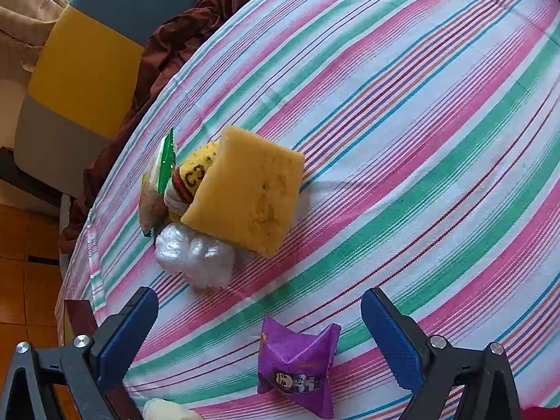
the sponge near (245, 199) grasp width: 5.7 cm
